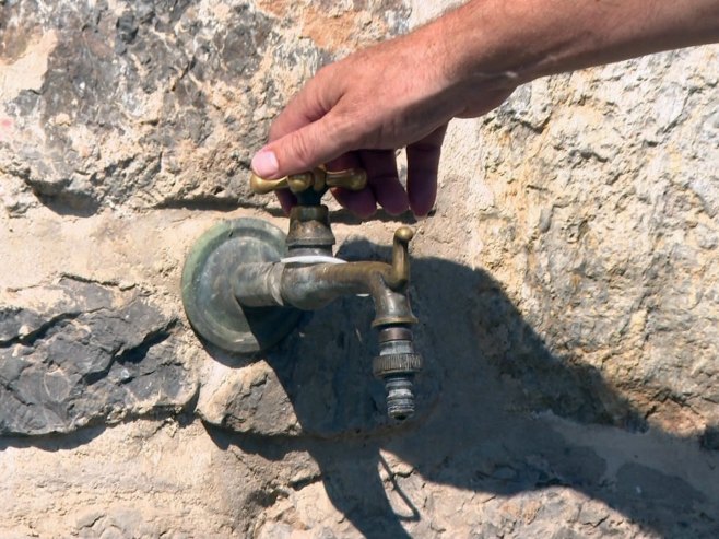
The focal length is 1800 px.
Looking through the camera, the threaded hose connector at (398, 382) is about 37.7 inches away.
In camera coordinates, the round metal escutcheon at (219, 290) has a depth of 42.4 inches.
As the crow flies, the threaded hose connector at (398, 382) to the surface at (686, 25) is 9.5 inches.
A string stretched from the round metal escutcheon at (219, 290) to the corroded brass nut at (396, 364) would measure 6.6 inches.
